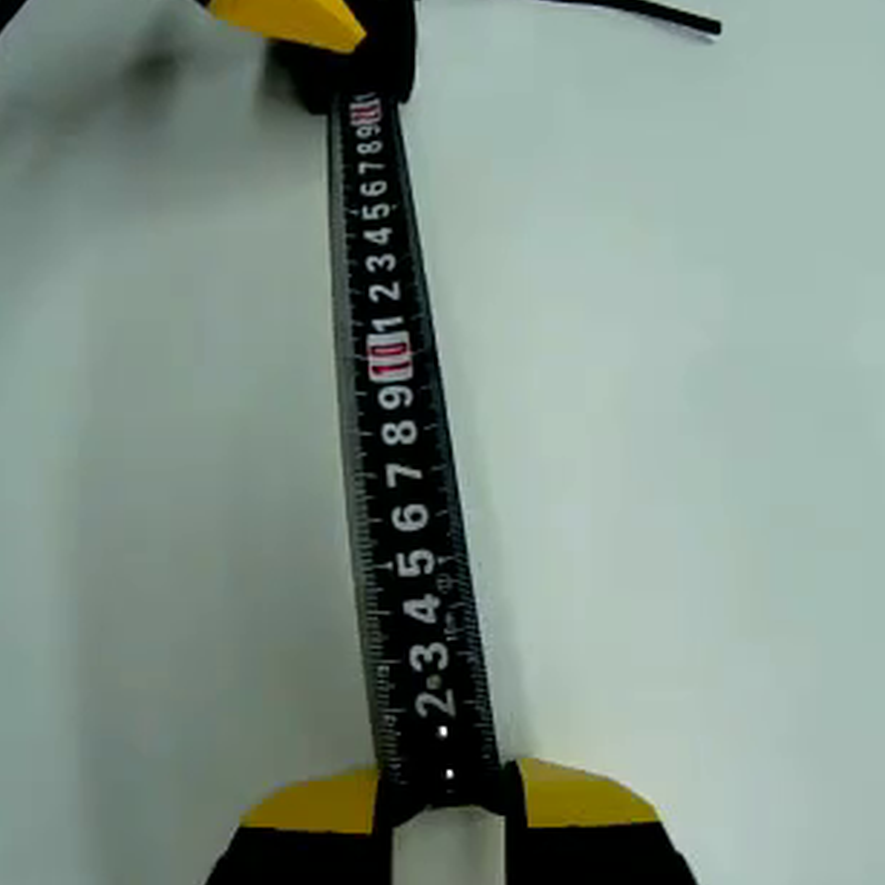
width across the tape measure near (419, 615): 2.3 centimeters.
